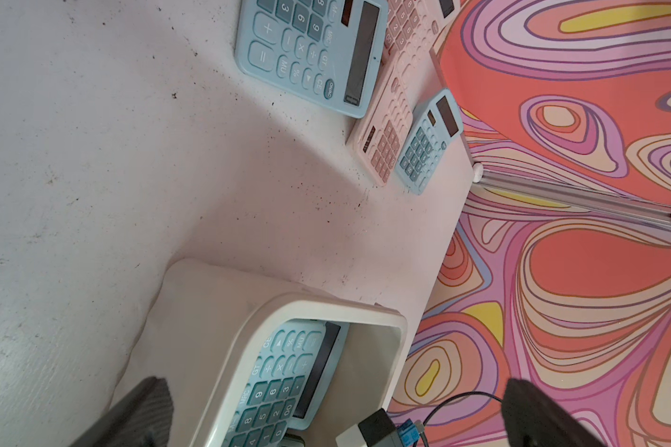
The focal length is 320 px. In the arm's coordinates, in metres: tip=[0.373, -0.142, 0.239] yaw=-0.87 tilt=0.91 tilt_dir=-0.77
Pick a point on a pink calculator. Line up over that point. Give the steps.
Pink calculator: at (378, 135)
Going straight down, the gripper lands at: (103, 216)
Gap right in the picture ≈ 0.299 m
Gap up in the picture ≈ 0.019 m
Picture right, in the arm's axes = (cos(yaw), sin(yaw)) = (cos(-0.87), sin(-0.87)) = (0.645, -0.764)
Picture up, in the arm's axes = (-sin(yaw), cos(yaw)) = (0.764, 0.645)
Move = gap right × picture right + gap up × picture up = 0.299 × (0.645, -0.764) + 0.019 × (0.764, 0.645) = (0.207, -0.216) m
New position = tip + move = (0.373, -0.142) + (0.207, -0.216) = (0.580, -0.358) m
Length of the move = √(0.207² + (-0.216)²) = 0.299 m
Lined up before moving (within 0.02 m)? 0.299 ≥ 0.02, so no
